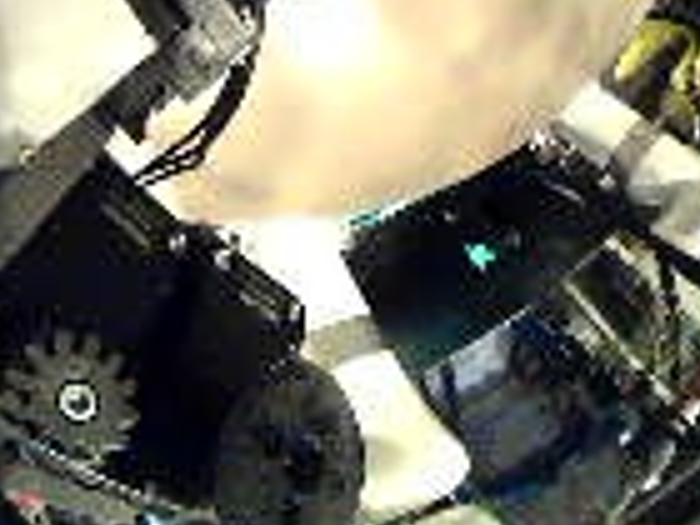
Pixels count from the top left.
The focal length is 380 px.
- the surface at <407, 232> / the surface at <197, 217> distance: 365mm
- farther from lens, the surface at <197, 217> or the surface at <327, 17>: the surface at <197, 217>
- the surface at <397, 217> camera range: 556mm
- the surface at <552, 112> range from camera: 406mm
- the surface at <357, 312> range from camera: 422mm
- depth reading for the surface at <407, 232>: 589mm
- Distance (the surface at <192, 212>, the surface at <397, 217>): 336mm
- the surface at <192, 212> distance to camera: 270mm
